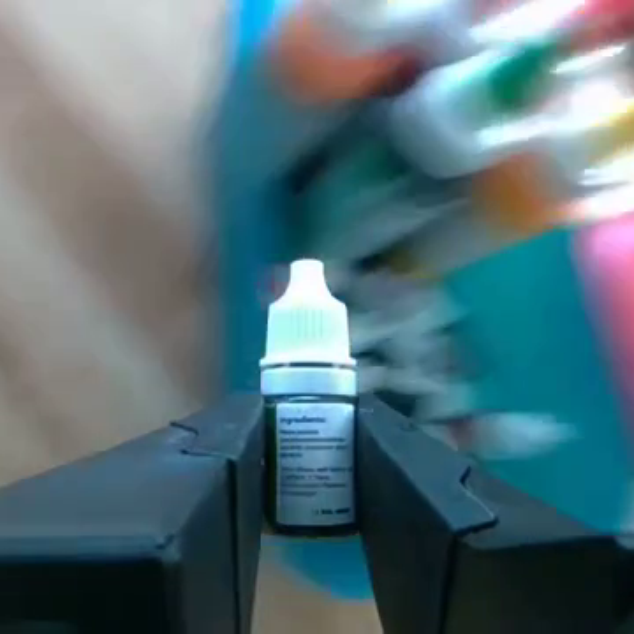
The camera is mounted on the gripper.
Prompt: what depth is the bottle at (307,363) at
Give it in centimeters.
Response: 9.9 cm.

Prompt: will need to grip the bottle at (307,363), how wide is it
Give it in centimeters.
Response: 1.5 cm.

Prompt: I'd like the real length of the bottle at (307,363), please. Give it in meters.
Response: 0.049 m.

